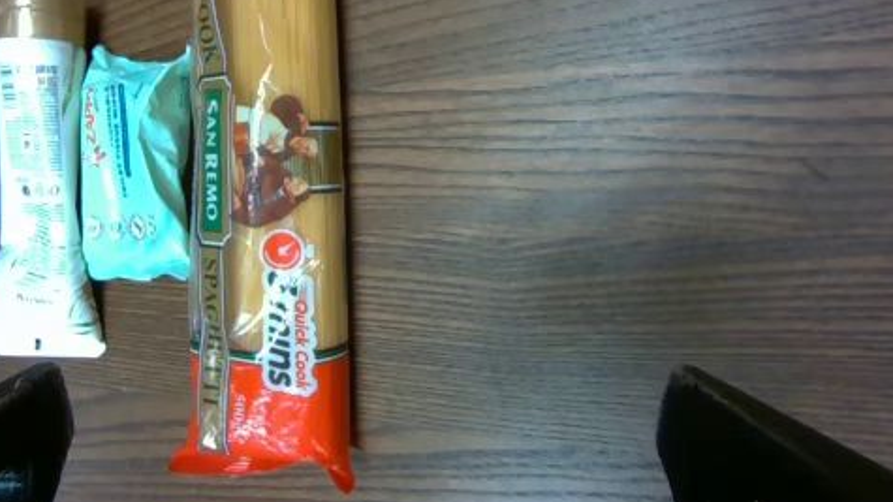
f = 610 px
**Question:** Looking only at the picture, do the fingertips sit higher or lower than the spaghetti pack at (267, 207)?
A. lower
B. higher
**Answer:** A

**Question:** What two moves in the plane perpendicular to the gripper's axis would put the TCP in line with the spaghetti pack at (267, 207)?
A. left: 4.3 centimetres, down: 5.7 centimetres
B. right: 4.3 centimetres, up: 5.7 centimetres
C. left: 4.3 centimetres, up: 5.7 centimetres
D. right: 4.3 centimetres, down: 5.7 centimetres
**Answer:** A

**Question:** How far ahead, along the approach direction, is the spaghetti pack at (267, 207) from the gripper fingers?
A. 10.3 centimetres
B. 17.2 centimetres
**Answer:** B

